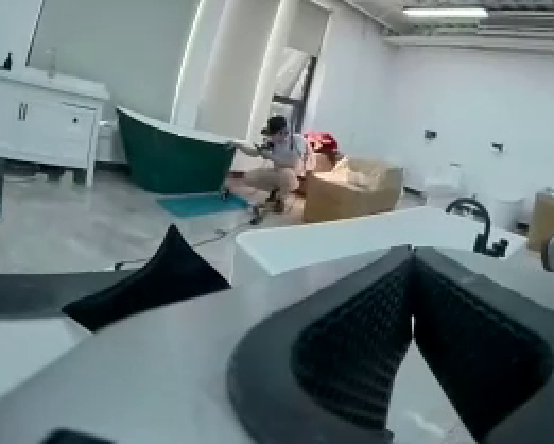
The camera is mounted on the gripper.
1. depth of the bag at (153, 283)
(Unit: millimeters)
552 mm.
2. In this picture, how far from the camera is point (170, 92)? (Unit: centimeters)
368.3 cm.
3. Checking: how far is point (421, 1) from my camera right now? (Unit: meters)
3.309 m.
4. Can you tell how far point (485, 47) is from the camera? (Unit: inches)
143.0 in.
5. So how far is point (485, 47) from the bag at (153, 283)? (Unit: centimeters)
518.6 cm.
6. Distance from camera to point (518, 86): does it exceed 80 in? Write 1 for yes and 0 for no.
1
